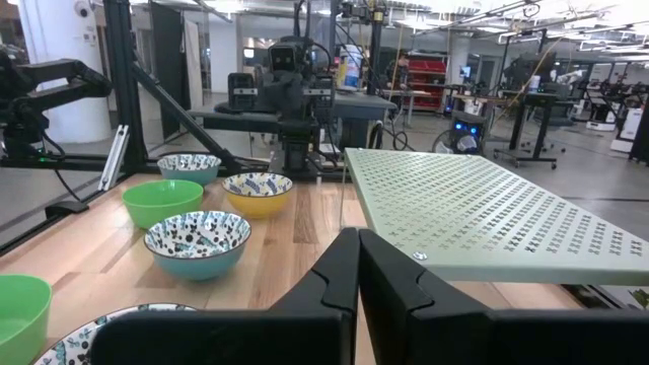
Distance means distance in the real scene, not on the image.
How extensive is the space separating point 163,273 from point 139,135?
0.440 m

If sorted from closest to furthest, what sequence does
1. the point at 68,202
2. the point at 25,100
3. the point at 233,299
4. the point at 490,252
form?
the point at 490,252, the point at 233,299, the point at 68,202, the point at 25,100

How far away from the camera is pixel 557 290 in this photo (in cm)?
42.4

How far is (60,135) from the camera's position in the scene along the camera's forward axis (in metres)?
3.517

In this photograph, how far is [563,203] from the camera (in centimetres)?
33.0

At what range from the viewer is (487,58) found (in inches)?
160.02

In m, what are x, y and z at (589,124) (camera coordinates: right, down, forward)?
(3.841, -0.888, 4.710)

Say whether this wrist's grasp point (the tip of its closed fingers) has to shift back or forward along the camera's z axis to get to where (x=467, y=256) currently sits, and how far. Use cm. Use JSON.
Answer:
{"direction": "forward", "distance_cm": 11.1}

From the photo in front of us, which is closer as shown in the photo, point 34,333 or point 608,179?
point 34,333

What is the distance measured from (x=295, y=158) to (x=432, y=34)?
13.273 feet

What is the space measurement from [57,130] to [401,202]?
172.77 inches

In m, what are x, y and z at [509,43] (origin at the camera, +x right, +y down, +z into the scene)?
(2.299, -1.768, 4.046)

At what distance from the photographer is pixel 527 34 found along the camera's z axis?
13.226 ft

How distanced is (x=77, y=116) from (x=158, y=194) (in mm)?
3818

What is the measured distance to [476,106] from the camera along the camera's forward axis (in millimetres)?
3895

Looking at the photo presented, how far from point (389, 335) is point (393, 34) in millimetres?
4586

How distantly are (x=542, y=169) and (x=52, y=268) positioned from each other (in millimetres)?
4698

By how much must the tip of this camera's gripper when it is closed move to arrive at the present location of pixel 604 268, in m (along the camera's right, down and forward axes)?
(0.175, 0.036, 0.106)

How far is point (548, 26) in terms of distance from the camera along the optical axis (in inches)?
158.31

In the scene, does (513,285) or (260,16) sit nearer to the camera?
(513,285)

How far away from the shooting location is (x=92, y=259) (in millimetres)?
420

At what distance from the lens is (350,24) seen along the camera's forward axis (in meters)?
1.589

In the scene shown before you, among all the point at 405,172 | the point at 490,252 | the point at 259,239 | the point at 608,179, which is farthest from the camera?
the point at 608,179

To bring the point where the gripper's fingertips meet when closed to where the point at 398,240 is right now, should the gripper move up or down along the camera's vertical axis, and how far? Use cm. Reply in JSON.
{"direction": "down", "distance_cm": 2.1}

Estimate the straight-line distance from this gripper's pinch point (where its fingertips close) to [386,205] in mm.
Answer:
197

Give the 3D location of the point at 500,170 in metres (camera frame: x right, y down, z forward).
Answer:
(0.234, -0.019, 0.436)

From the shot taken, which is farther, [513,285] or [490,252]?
[513,285]
